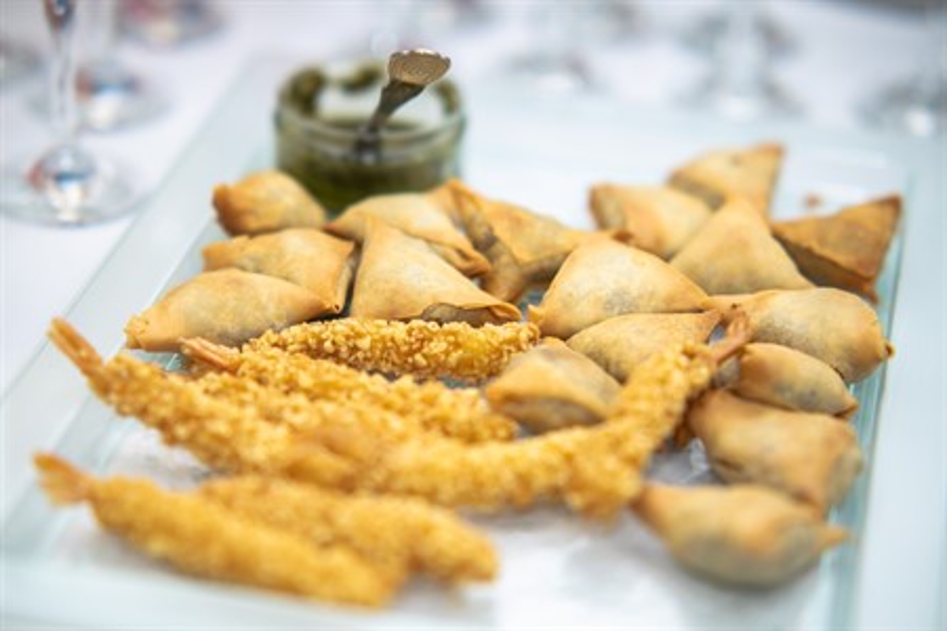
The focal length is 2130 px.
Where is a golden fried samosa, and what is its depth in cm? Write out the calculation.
Pixel: (737, 531)
Opposite edges: (634, 510), (844, 539)
Size in pixels = √((844 - 634)² + (539 - 510)²) = 212 px
Real size ≈ 6.3 cm
Depth = focal length × real size / size in pixels = 2130 × 6.3 / 212 = 63.3 cm
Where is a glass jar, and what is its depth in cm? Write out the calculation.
Pixel: (339, 120)
Opposite edges: (276, 127), (459, 144)
Size in pixels = √((459 - 276)² + (144 - 127)²) = 184 px
Real size ≈ 7.3 cm
Depth = focal length × real size / size in pixels = 2130 × 7.3 / 184 = 84.5 cm
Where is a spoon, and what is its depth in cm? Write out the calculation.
Pixel: (400, 93)
Opposite edges: (356, 152), (430, 51)
Size in pixels = √((430 - 356)² + (152 - 51)²) = 125 px
Real size ≈ 4.4 cm
Depth = focal length × real size / size in pixels = 2130 × 4.4 / 125 = 75.0 cm
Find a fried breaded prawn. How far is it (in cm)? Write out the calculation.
Pixel: (550, 455)
Opposite edges: (289, 472), (743, 341)
Size in pixels = √((743 - 289)² + (472 - 341)²) = 473 px
Real size ≈ 14.3 cm
Depth = focal length × real size / size in pixels = 2130 × 14.3 / 473 = 64.4 cm
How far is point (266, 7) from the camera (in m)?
1.079
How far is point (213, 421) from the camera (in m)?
0.658
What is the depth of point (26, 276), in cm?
80.4
